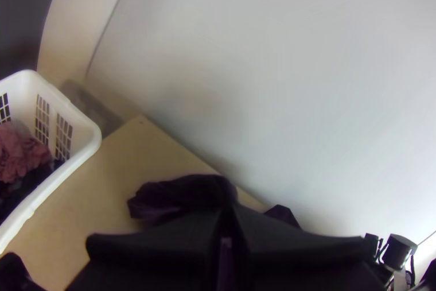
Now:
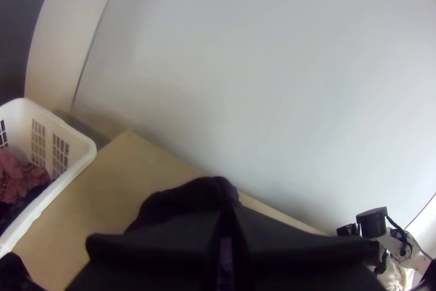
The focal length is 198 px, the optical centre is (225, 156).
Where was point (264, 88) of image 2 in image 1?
[298, 90]
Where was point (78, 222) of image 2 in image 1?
[74, 224]
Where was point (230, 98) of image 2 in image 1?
[259, 95]
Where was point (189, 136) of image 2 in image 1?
[207, 128]
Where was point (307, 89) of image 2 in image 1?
[343, 100]
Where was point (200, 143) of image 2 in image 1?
[218, 137]
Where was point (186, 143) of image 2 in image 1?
[202, 135]
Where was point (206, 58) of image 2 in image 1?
[238, 46]
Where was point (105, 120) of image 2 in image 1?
[118, 98]
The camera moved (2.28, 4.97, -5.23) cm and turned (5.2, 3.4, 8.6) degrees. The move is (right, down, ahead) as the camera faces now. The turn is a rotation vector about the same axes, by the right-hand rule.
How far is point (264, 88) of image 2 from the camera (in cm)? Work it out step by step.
Same point in image 1: (298, 90)
Lens distortion: too large to triangulate
Estimated depth ~ 56.7 cm
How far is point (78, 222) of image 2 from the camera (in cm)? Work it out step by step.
Same point in image 1: (74, 224)
Lens distortion: too large to triangulate
Estimated depth ~ 25.7 cm
